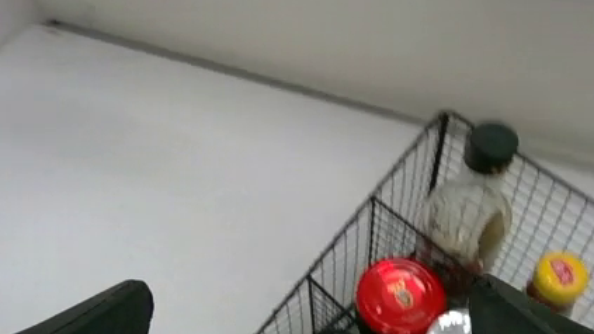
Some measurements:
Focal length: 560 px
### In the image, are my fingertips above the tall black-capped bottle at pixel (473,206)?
nope

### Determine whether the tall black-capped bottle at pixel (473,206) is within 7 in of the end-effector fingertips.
nope

